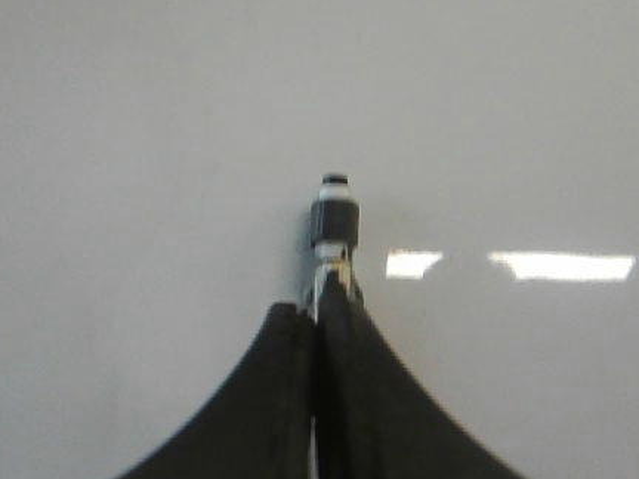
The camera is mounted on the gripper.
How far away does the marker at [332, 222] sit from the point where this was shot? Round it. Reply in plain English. Roughly 36cm from the viewpoint.
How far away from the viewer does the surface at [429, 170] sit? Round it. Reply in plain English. 38cm from the camera.
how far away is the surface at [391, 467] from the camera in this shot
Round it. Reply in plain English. Close to 8cm.
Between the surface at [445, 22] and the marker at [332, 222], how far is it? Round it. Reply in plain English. About 13cm.
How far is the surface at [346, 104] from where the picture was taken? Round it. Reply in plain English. Close to 38cm.
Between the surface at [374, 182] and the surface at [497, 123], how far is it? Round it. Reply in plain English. Close to 7cm.
